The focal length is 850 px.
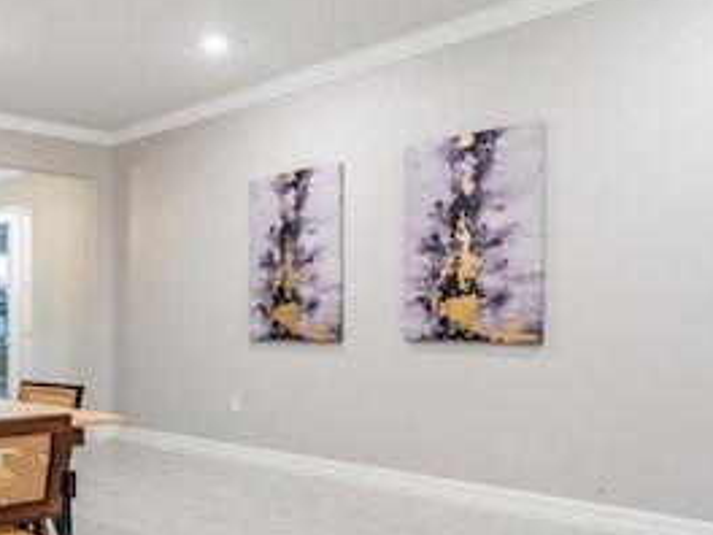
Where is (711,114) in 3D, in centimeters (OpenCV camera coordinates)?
(150, -65, 411)

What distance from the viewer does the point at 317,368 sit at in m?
5.52

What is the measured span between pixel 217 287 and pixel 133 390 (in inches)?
52.4

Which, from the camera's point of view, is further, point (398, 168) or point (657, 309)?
point (398, 168)

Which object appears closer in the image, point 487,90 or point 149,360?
point 487,90

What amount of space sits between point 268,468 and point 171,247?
1992mm

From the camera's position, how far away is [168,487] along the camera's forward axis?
494 centimetres

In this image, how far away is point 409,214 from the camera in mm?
5076

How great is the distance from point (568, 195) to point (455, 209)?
0.62 m

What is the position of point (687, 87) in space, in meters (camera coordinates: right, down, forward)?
(1.43, -0.78, 4.20)

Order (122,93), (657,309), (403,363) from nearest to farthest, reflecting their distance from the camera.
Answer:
(657,309)
(403,363)
(122,93)

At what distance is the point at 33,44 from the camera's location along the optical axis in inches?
191

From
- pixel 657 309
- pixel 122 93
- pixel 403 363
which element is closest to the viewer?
pixel 657 309

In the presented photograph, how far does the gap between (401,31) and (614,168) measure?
1.47m

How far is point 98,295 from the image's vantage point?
279 inches

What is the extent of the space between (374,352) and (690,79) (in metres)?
2.16

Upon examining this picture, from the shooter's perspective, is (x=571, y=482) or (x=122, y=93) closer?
(x=571, y=482)

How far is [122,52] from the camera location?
5.11 metres

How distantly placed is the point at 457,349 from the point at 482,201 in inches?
32.1

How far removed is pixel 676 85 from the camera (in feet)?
13.9

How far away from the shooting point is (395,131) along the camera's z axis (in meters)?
5.23

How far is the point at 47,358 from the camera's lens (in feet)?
25.4

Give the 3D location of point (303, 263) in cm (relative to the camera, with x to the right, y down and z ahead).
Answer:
(-37, -2, 564)
